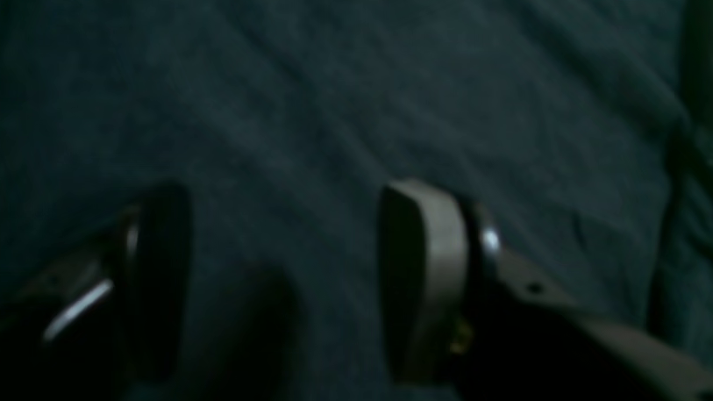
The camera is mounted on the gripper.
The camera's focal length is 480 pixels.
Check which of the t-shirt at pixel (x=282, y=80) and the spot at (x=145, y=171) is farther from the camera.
The t-shirt at pixel (x=282, y=80), I'd say.
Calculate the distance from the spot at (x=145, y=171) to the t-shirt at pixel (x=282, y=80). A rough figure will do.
Close to 5 centimeters.
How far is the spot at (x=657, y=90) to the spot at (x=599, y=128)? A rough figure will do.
Estimated: 5 centimeters.
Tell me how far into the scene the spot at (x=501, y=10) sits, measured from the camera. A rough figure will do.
Approximately 21 centimeters.
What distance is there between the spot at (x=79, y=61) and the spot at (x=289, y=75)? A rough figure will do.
approx 6 centimeters
